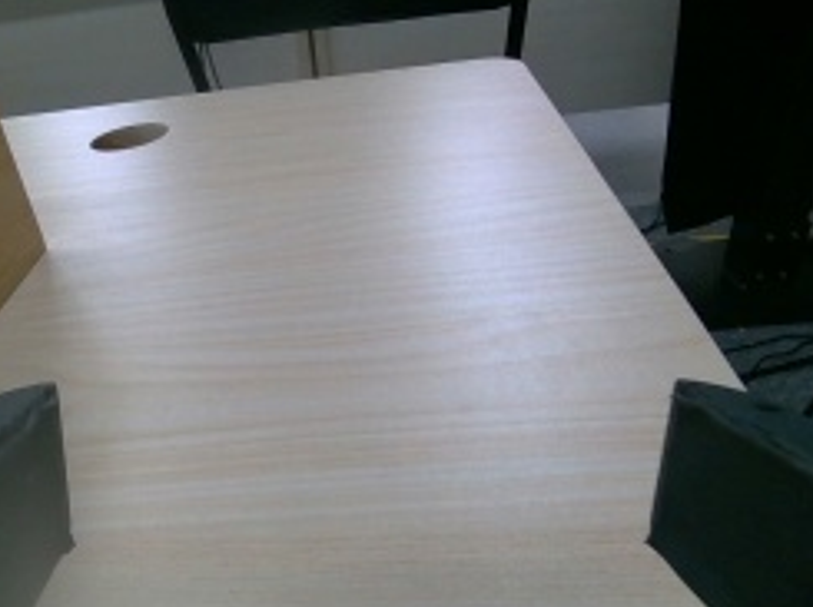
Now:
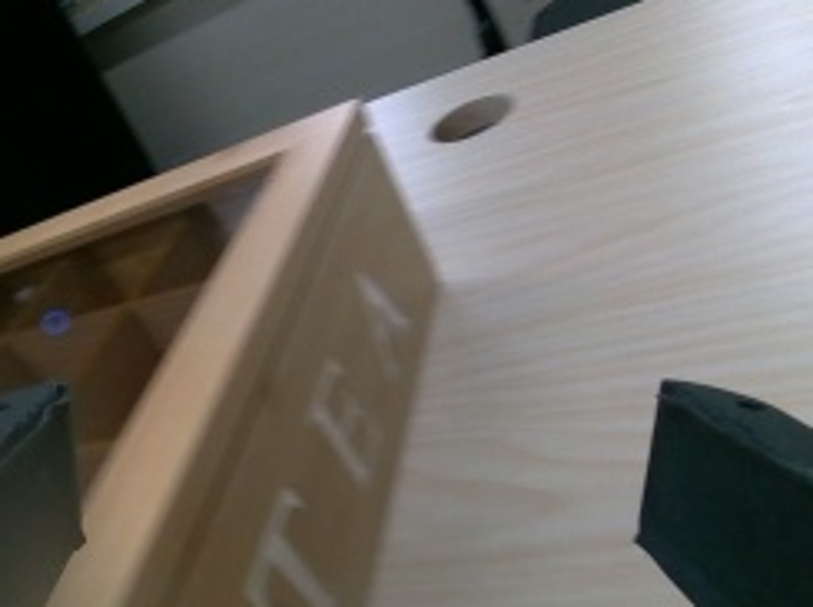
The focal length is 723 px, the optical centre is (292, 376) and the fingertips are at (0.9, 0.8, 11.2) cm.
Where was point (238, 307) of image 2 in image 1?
out of view
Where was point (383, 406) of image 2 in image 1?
out of view
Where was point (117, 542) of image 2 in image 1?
out of view
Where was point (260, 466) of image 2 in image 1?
out of view
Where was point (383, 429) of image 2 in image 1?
out of view
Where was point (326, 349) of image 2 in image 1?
out of view
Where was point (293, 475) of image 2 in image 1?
out of view
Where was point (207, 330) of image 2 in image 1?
out of view
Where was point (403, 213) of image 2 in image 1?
[11, 169]
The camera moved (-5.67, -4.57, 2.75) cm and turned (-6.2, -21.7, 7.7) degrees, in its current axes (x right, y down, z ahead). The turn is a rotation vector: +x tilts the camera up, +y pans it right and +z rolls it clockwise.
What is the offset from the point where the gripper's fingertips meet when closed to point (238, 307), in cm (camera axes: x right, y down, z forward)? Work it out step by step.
Same point in image 1: out of view, so can't triangulate
Estimated depth ≈ 18.9 cm
Right of the camera = (x − centre x) × depth ÷ focal length = (238 − 292) × 18.9 ÷ 723 = -1.4 cm
Down from the camera = (y − centre y) × depth ÷ focal length = (307 − 376) × 18.9 ÷ 723 = -1.8 cm
From the fingertips = (right, down, depth) − fingertips = (-1.4, -1.8, 18.9) − (0.9, 0.8, 11.2) = (-2.3, -2.6, 7.7) cm
If I closed now, would that point be between the fingertips? no
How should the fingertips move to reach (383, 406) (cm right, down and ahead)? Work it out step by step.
Same point in image 1: out of view, so can't triangulate
Estimated depth ≈ 23.8 cm
Right of the camera = (x − centre x) × depth ÷ focal length = (383 − 292) × 23.8 ÷ 723 = 3.0 cm
Down from the camera = (y − centre y) × depth ÷ focal length = (406 − 376) × 23.8 ÷ 723 = 1.0 cm
From the fingertips = (right, down, depth) − fingertips = (3.0, 1.0, 23.8) − (0.9, 0.8, 11.2) = (2.1, 0.2, 12.6) cm
If I closed now, would that point be between the fingertips? no
